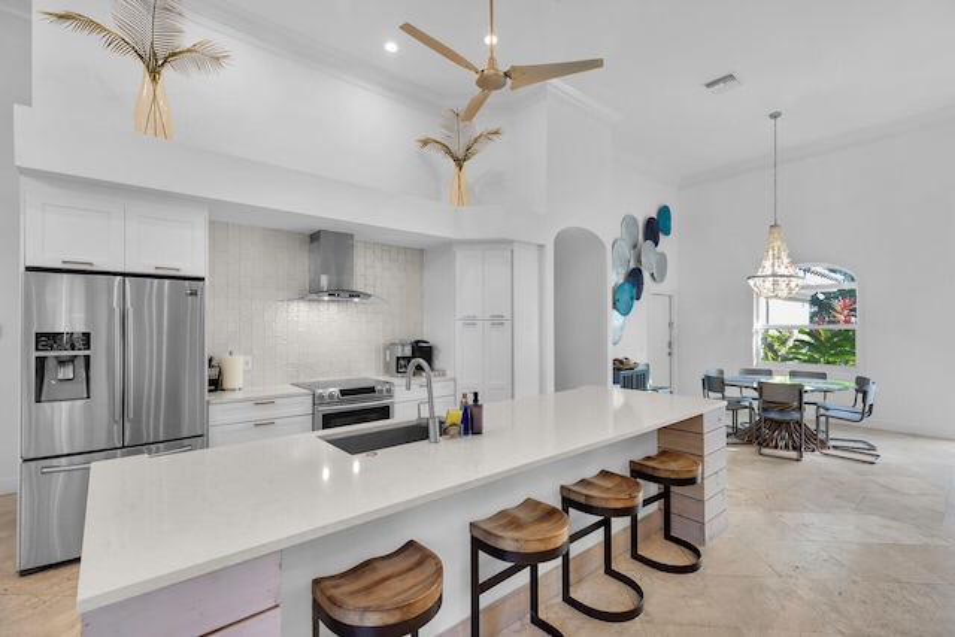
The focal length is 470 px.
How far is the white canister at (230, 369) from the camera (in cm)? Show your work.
Edge pixels: (231, 352), (231, 391)
Actual size ≈ 29.9 cm
Apparent size = 391 − 352 = 39 px
Distance from the camera = focal length × actual size ÷ apparent size = 470 × 29.9 ÷ 39 = 360.3 cm
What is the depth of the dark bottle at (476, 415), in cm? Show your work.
Edge pixels: (475, 391), (475, 434)
Actual size ≈ 19.6 cm
Apparent size = 434 − 391 = 43 px
Distance from the camera = focal length × actual size ÷ apparent size = 470 × 19.6 ÷ 43 = 214.2 cm
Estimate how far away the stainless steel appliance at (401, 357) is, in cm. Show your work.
Edge pixels: (399, 342), (399, 375)
Actual size ≈ 33.3 cm
Apparent size = 375 − 342 = 33 px
Distance from the camera = focal length × actual size ÷ apparent size = 470 × 33.3 ÷ 33 = 474.3 cm
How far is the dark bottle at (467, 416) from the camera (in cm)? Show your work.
Edge pixels: (465, 392), (467, 435)
Actual size ≈ 19.3 cm
Apparent size = √((467 − 465)² + (435 − 392)²) = 43 px
Distance from the camera = focal length × actual size ÷ apparent size = 470 × 19.3 ÷ 43 = 211.0 cm
